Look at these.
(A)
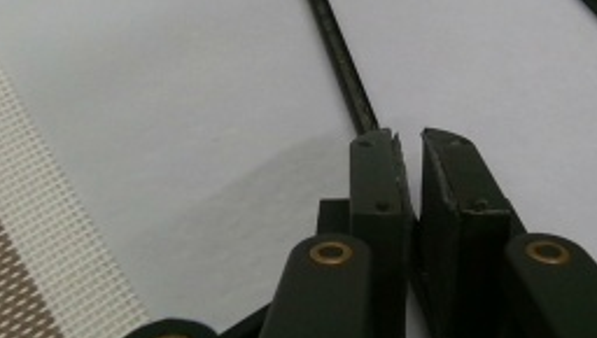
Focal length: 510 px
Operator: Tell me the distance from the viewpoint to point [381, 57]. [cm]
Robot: 12.6
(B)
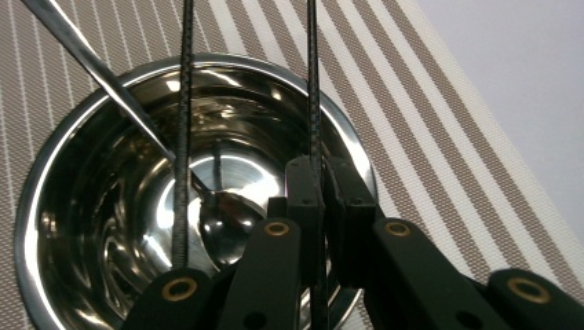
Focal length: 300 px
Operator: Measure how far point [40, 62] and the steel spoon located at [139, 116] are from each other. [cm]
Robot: 11.8
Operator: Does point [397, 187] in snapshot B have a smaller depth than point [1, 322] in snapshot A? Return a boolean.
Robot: false
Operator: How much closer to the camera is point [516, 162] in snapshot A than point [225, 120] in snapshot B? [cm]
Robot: 4.2
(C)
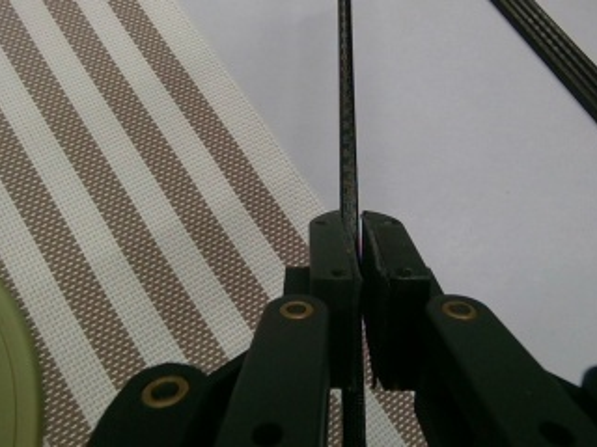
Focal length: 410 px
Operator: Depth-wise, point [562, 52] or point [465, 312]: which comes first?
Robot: point [465, 312]
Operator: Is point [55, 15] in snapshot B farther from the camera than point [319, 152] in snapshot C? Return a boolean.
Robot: false
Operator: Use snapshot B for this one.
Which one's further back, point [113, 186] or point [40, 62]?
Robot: point [40, 62]
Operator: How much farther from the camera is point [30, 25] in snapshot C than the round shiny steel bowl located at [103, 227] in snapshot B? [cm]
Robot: 3.4
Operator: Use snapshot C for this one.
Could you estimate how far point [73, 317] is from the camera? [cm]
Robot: 13.8
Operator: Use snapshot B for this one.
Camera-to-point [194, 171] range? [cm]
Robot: 16.5
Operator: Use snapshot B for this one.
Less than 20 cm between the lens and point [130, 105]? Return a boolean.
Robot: true
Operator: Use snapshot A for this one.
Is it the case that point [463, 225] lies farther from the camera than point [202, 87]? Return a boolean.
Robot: false
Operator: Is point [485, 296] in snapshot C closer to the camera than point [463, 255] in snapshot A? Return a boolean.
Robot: false
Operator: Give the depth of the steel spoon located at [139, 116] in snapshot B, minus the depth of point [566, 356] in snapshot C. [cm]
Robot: -2.0
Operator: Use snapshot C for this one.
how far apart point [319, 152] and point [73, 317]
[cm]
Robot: 10.8
